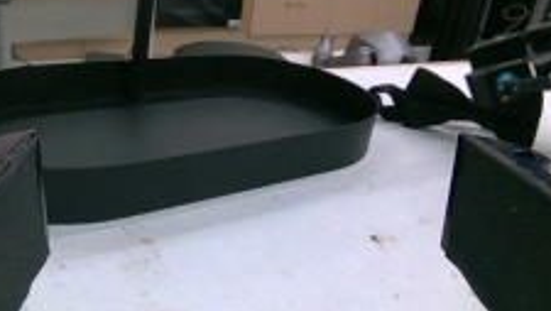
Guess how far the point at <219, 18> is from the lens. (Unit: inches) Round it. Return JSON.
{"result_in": 96}
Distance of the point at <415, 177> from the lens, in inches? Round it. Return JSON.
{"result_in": 14}
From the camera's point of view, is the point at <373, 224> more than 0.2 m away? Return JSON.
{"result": true}
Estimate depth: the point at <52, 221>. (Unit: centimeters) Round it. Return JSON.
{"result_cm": 25}
